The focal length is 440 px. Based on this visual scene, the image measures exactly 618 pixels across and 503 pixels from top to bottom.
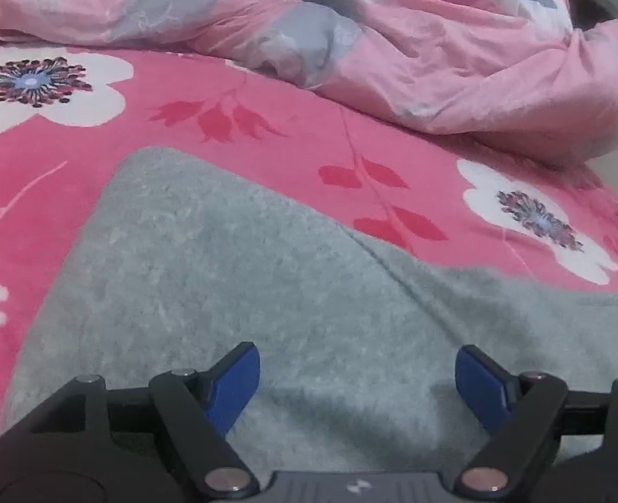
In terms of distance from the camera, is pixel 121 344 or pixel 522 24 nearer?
pixel 121 344

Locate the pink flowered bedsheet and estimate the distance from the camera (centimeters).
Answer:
(3,155), 24.6 centimeters

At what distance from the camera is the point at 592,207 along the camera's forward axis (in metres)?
0.670

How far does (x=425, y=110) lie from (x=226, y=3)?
330 mm

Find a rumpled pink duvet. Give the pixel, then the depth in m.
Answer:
[353, 27], 0.615 m

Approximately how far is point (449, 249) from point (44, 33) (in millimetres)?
512

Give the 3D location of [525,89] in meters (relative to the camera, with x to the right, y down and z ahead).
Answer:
(0.308, -0.237, 0.544)

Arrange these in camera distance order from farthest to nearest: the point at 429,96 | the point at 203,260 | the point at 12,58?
1. the point at 429,96
2. the point at 12,58
3. the point at 203,260

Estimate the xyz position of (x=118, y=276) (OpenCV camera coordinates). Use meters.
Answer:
(-0.065, 0.008, 0.137)

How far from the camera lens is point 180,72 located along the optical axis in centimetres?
48.9

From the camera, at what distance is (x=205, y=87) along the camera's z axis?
47.3 cm

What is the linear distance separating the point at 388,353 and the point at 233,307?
0.057 metres

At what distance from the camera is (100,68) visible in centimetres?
42.1

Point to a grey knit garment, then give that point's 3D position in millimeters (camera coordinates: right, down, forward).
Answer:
(248, 284), at (-22, 12, 155)

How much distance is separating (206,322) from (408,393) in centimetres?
7.1

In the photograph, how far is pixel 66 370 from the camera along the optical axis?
0.111 metres

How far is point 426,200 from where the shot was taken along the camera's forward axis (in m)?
0.422

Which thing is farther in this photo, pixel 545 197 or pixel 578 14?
pixel 578 14

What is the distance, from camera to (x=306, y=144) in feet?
1.412

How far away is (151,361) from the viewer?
125mm
